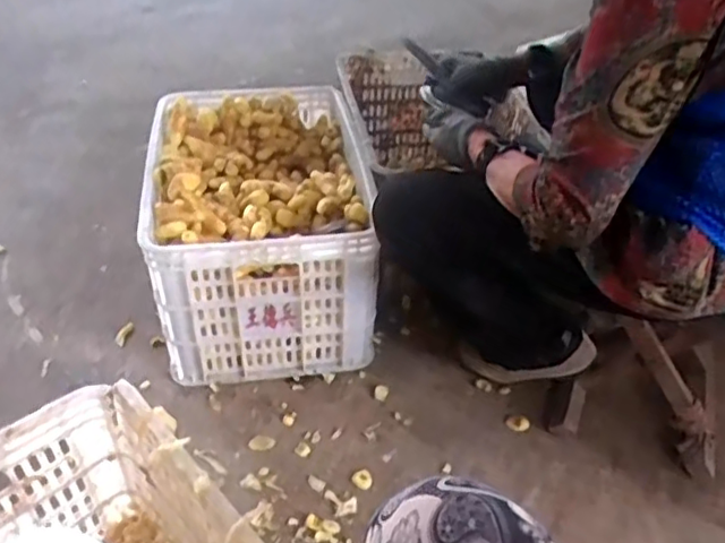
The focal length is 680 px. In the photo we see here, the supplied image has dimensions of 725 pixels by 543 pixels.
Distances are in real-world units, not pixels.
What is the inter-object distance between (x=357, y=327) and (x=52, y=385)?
50.3 cm

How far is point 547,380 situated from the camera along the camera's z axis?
1.057m

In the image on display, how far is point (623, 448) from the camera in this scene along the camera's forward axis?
101.7 cm

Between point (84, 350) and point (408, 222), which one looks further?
point (84, 350)

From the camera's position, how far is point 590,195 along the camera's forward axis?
29.56 inches

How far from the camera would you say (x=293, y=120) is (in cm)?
122.6

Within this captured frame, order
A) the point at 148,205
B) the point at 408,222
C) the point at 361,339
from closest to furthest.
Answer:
the point at 408,222
the point at 148,205
the point at 361,339

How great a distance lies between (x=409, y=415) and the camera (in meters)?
1.066

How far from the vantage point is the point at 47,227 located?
136.8cm

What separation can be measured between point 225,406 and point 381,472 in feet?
0.873

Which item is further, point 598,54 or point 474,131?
point 474,131

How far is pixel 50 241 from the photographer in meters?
1.343

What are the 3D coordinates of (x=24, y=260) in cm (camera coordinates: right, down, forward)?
(-64.8, -2.1, 129.8)

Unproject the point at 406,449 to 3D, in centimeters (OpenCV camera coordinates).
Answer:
(6.6, 27.1, 102.8)

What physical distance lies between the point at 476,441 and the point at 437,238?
1.131 ft

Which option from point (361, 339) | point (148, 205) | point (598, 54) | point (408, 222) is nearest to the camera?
point (598, 54)

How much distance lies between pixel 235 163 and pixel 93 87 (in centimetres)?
87.2

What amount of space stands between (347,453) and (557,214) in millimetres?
485

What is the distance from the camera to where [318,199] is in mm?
1091

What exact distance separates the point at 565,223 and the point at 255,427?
1.861 feet

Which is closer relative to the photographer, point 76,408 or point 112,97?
point 76,408

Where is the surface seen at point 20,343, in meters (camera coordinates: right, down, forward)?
(-0.583, 0.123, 1.157)

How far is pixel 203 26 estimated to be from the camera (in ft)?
6.264
